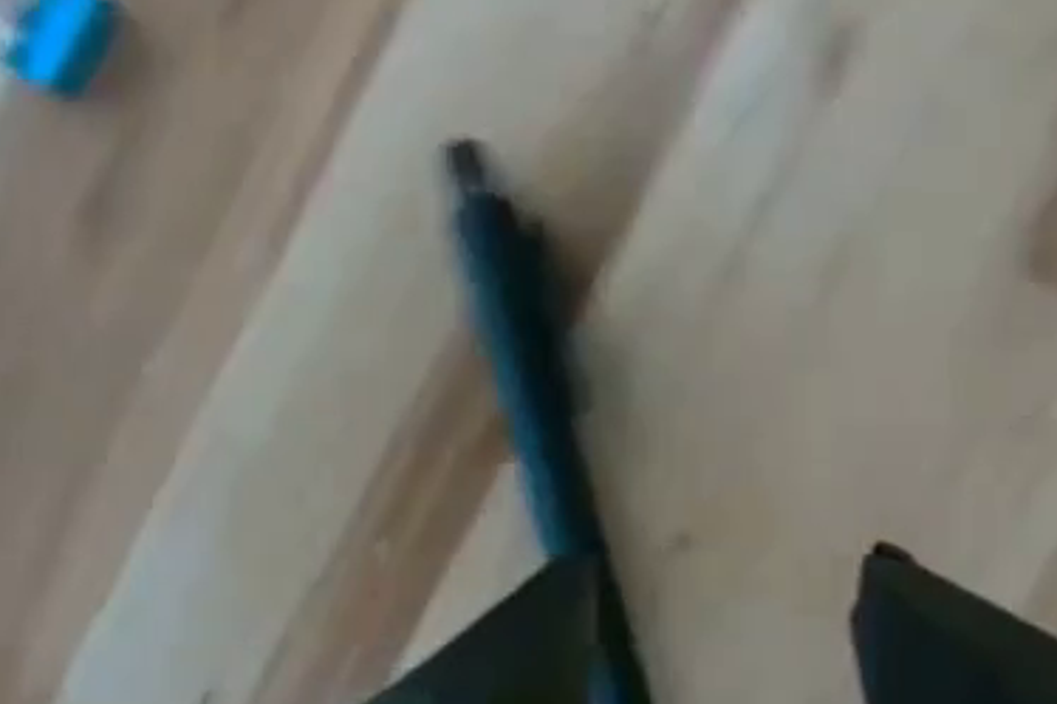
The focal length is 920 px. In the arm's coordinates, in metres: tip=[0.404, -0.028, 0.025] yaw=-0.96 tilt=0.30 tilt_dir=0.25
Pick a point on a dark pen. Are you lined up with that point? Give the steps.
Dark pen: at (552, 473)
Spot straight below the gripper: (699, 544)
Offset right in the picture ≈ -0.022 m
Offset up in the picture ≈ 0.012 m
Picture right, in the arm's axes = (cos(yaw), sin(yaw)) = (cos(-0.96), sin(-0.96)) = (0.574, -0.819)
Picture up, in the arm's axes = (-sin(yaw), cos(yaw)) = (0.819, 0.574)
Move = offset right × picture right + offset up × picture up = -0.022 × (0.574, -0.819) + 0.012 × (0.819, 0.574) = (-0.003, 0.025) m
Target = tip + move = (0.404, -0.028) + (-0.003, 0.025) = (0.401, -0.003) m
Length of the move = √((-0.003)² + 0.025²) = 0.025 m
Lined up (within 0.02 m)? 0.025 ≥ 0.02, so no
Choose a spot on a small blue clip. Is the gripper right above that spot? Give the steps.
Small blue clip: at (52, 26)
Spot straight below the gripper: (699, 544)
Offset right in the picture ≈ -0.088 m
Offset up in the picture ≈ 0.074 m
Picture right, in the arm's axes = (cos(yaw), sin(yaw)) = (cos(-0.96), sin(-0.96)) = (0.574, -0.819)
Picture up, in the arm's axes = (-sin(yaw), cos(yaw)) = (0.819, 0.574)
Move = offset right × picture right + offset up × picture up = -0.088 × (0.574, -0.819) + 0.074 × (0.819, 0.574) = (0.010, 0.115) m
Target = tip + move = (0.404, -0.028) + (0.010, 0.115) = (0.414, 0.087) m
Length of the move = √(0.010² + 0.115²) = 0.115 m
Lined up (within 0.02 m)? 0.115 ≥ 0.02, so no
